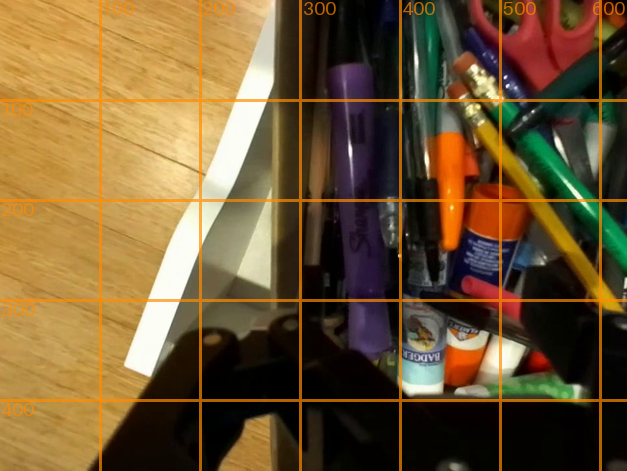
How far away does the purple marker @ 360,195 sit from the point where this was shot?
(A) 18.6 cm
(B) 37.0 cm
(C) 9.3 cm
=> (A)
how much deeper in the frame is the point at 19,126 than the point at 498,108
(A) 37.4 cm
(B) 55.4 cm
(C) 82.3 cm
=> (B)
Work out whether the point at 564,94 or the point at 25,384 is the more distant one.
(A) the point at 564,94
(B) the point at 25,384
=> (B)
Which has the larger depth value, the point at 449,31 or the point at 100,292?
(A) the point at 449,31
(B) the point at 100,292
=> (B)
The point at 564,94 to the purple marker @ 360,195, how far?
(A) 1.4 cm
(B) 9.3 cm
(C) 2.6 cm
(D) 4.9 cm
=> (B)
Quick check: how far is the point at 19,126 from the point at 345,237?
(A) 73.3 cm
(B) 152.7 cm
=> (A)
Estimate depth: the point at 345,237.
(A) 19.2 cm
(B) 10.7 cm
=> (A)
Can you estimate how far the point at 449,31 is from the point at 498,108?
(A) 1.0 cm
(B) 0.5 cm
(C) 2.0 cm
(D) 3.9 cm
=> (D)
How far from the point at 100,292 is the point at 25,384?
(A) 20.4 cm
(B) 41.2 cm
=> (A)
